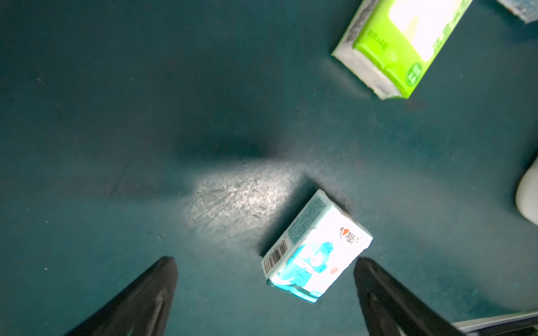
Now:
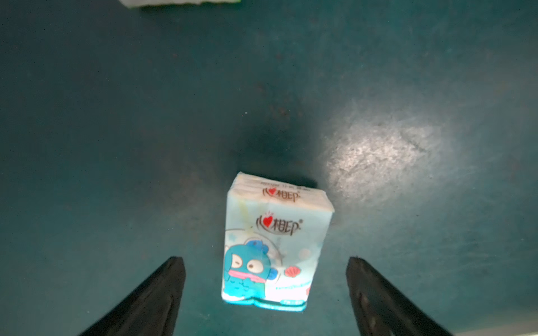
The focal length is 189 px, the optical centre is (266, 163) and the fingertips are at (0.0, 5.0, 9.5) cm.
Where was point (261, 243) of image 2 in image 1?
[331, 245]
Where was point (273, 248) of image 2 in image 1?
[335, 250]
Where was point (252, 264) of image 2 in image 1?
[315, 258]
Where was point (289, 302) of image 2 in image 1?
[315, 293]
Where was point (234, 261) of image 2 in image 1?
[308, 253]
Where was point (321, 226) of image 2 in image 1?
[365, 245]
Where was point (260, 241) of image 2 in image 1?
[331, 243]
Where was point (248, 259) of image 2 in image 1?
[315, 254]
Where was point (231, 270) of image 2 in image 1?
[298, 259]
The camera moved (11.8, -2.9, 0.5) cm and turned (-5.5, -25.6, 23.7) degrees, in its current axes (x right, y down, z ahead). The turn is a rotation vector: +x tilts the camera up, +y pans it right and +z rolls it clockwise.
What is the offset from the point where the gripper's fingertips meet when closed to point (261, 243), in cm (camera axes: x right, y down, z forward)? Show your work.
In image 1: (331, 245)
Lens distortion: small
Corrected for the turn = (331, 245) rotated by (5.5, 25.6, -23.7) degrees = (483, 186)
Parallax in x = 483 − 261 = 222 px
Pixels from centre = 483 − 266 = 217 px
Depth = (focal length × move right − pixels from centre × move ahead) / parallax = (189 × 11.8 − 217 × 0.5) / 222 = (2230.2 − 108.5) / 222 = 2121.7 / 222 = 9.6 cm
Right of the camera ≈ -0.3 cm
Down from the camera ≈ 3.8 cm
Offset = (right, down, depth) − fingertips = (-0.3, 3.8, 9.6) − (0.0, 5.0, 9.5) = (-0.3, -1.2, 0.1) cm
Between the fingers? maybe
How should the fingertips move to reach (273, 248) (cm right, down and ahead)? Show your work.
In image 1: (335, 250)
Lens distortion: small
Corrected for the turn = (335, 250) rotated by (5.5, 25.6, -23.7) degrees = (493, 190)
Parallax in x = 493 − 273 = 220 px
Pixels from centre = 493 − 266 = 227 px
Depth = (focal length × move right − pixels from centre × move ahead) / parallax = (189 × 11.8 − 227 × 0.5) / 220 = (2230.2 − 113.5) / 220 = 2116.7 / 220 = 9.6 cm
Right of the camera ≈ 0.3 cm
Down from the camera ≈ 4.0 cm
Offset = (right, down, depth) − fingertips = (0.3, 4.0, 9.6) − (0.0, 5.0, 9.5) = (0.3, -1.0, 0.1) cm
Between the fingers? maybe
